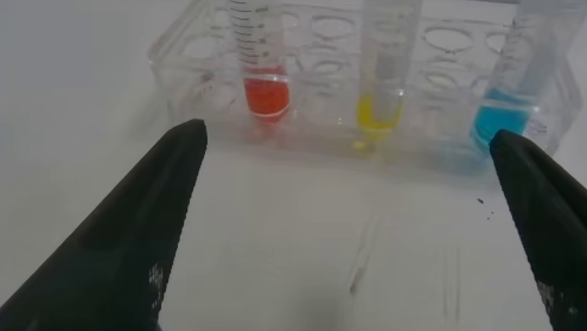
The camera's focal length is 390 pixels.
Q: What's the depth to the yellow tube? (Unit: millimeters)
A: 193 millimeters
Q: Depth of point (25, 244) from the viewer? (Unit: millimeters)
A: 250 millimeters
Q: What's the distance to point (512, 312) from the camera position? (Unit: millimeters)
A: 191 millimeters
Q: Looking at this photo, what's the depth of the blue tube? (Unit: millimeters)
A: 180 millimeters
